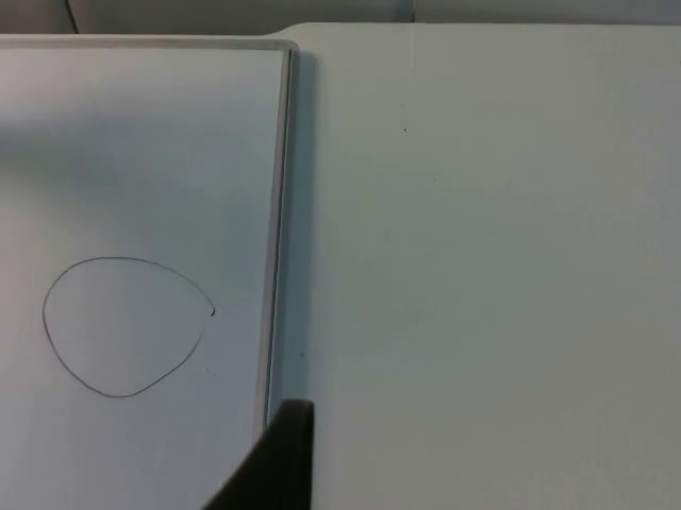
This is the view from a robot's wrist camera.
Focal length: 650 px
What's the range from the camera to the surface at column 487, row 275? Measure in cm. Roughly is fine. About 48 cm
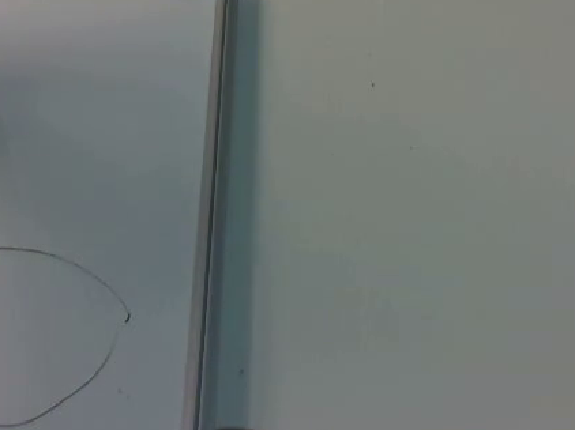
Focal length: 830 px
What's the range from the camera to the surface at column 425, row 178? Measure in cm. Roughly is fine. About 53 cm
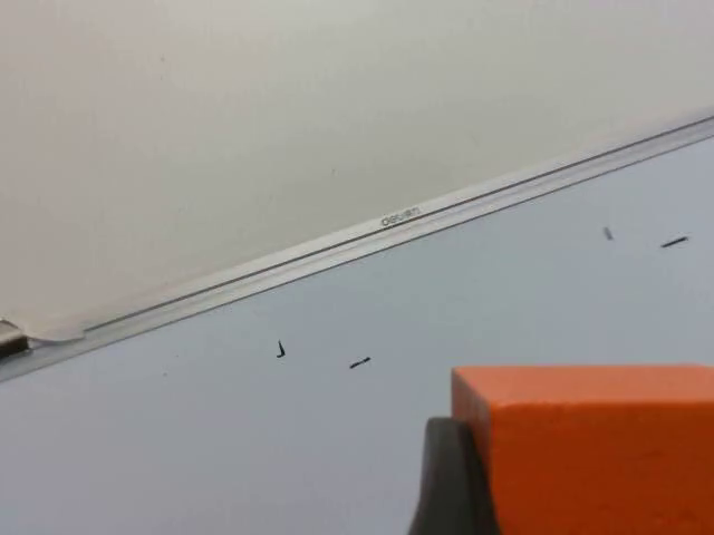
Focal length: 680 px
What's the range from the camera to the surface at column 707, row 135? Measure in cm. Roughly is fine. About 40 cm
